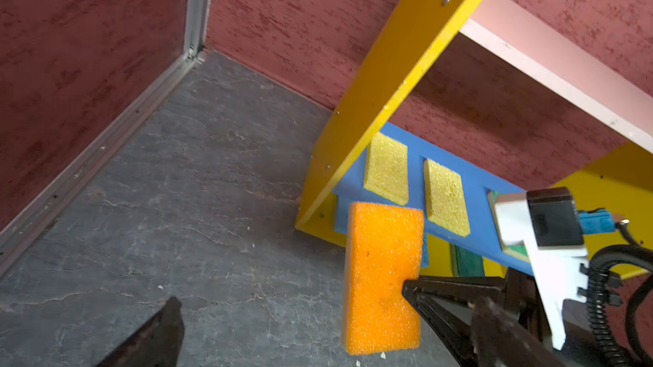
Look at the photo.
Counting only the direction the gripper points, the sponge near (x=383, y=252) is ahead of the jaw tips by one hundred thirty-two millimetres.
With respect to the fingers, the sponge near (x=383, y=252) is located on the right.
